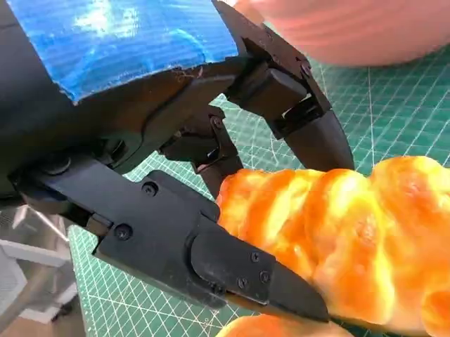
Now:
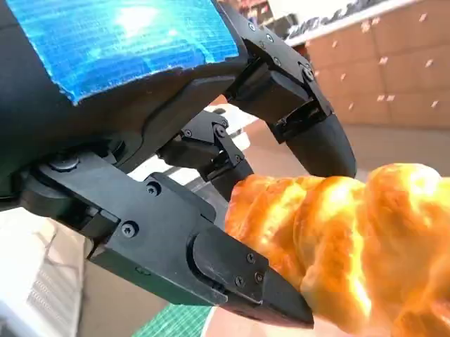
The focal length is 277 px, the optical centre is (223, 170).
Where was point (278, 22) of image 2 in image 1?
out of view
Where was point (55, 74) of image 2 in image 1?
moved
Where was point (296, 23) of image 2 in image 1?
out of view
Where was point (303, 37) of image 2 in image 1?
out of view
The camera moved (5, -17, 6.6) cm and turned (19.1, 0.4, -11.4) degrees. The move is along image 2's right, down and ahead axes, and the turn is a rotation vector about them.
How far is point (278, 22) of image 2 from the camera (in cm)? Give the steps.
In image 1: out of view, so can't triangulate
Depth by eye ~ 234.2 cm
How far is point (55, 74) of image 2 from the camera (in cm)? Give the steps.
In image 1: it moved, so can't triangulate
Depth by eye ~ 5.2 cm
